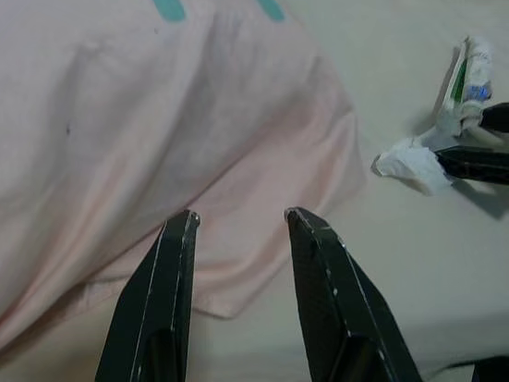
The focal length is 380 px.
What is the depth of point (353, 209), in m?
0.291
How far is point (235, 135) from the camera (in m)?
0.251
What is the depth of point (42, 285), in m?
0.172
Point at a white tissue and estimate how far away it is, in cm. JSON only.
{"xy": [409, 160], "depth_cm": 32.0}
